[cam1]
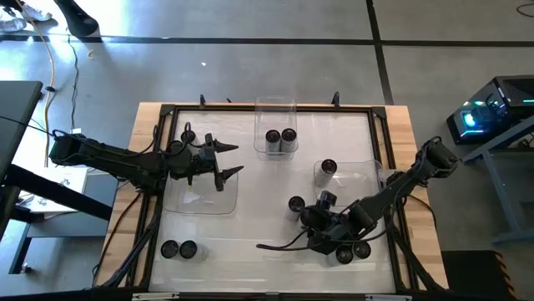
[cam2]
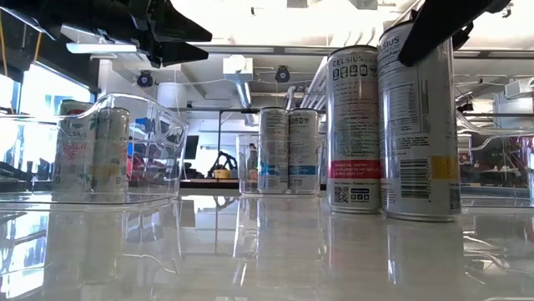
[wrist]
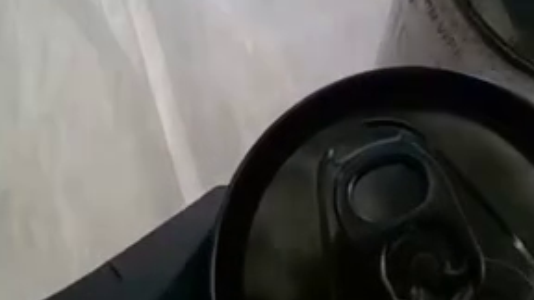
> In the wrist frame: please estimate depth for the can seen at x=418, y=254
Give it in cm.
About 7.7 centimeters
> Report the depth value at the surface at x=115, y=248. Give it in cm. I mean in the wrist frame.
About 23.6 centimeters
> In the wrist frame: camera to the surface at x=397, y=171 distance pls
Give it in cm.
About 8.2 centimeters
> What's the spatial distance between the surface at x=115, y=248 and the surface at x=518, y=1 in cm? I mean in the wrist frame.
About 18.6 centimeters
